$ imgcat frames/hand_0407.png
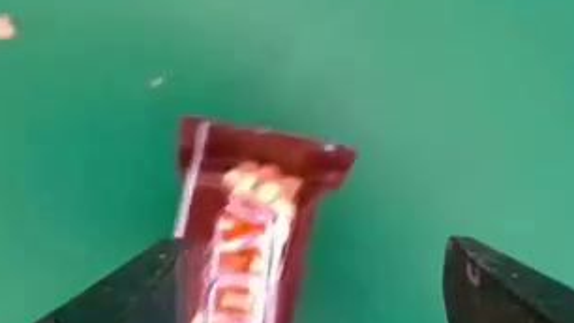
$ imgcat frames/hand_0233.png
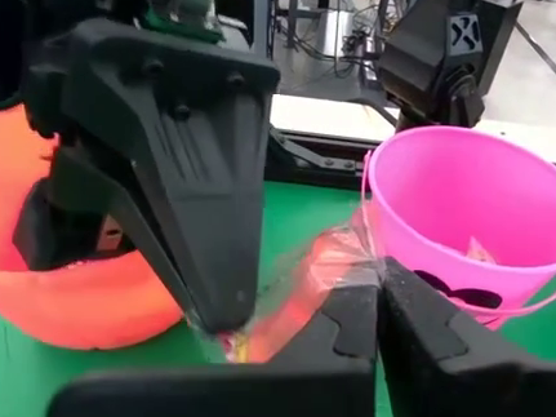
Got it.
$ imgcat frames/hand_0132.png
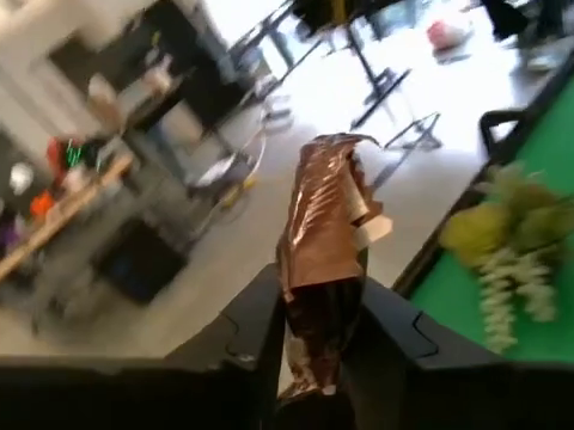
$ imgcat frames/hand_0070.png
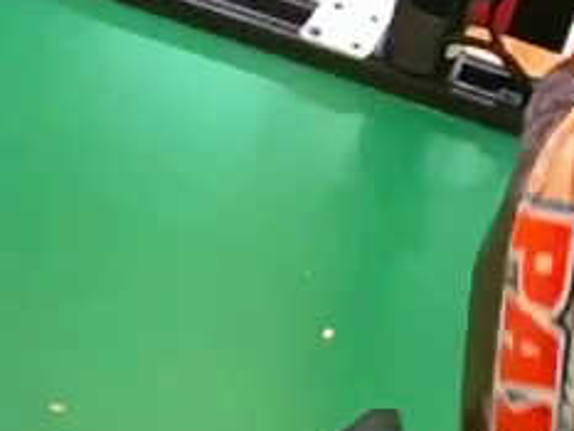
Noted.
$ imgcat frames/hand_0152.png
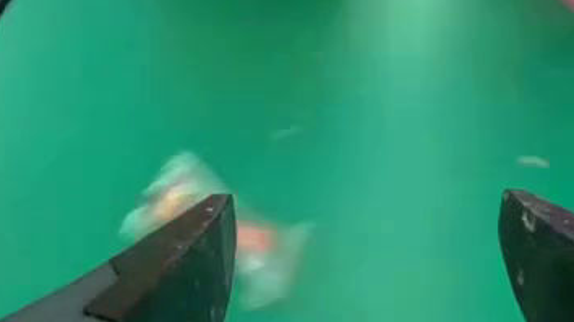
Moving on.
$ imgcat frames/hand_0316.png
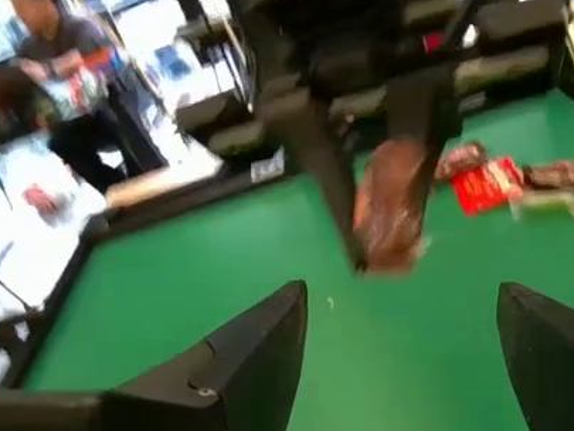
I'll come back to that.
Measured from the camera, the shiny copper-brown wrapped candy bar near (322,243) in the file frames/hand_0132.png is 8 centimeters away.
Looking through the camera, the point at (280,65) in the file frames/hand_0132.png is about 413 centimeters away.
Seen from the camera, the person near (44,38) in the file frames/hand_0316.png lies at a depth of 214 centimeters.
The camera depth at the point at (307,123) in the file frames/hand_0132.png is 351 centimeters.
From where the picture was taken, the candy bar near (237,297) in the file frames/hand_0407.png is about 14 centimeters away.
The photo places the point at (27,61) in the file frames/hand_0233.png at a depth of 14 centimeters.
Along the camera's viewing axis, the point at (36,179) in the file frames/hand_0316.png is 320 centimeters out.
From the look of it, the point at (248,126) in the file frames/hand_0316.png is 24 centimeters from the camera.
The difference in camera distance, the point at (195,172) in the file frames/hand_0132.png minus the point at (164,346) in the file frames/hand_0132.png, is 148 centimeters.
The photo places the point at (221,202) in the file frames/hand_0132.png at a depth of 329 centimeters.
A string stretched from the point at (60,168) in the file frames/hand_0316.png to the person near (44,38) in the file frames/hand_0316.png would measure 134 centimeters.
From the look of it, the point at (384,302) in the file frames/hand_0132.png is 8 centimeters from the camera.
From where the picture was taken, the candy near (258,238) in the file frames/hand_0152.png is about 23 centimeters away.
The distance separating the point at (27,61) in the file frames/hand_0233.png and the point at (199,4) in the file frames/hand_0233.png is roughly 6 centimeters.
